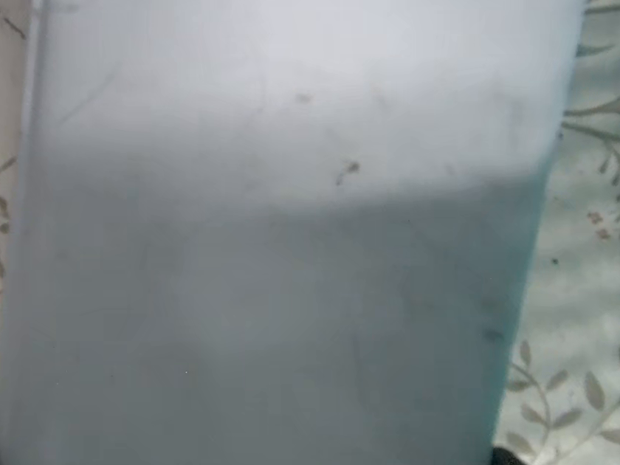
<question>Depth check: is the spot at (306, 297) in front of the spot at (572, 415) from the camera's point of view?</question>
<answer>Yes</answer>
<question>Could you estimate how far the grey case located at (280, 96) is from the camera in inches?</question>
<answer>3.0 inches</answer>
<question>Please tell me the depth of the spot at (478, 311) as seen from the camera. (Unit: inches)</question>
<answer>3.4 inches</answer>
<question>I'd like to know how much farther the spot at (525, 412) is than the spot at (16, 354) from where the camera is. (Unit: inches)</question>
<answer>1.9 inches</answer>
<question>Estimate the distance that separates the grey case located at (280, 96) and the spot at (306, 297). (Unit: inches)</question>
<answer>1.2 inches</answer>
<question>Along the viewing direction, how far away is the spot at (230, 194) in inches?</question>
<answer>3.0 inches</answer>
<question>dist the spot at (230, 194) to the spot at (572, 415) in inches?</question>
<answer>3.7 inches</answer>
